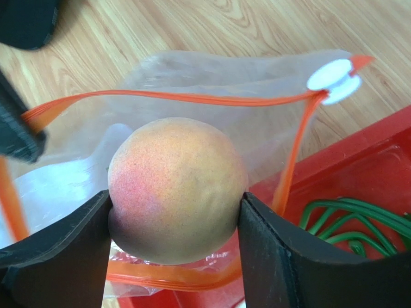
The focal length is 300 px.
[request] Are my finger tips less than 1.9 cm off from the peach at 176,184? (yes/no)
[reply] No
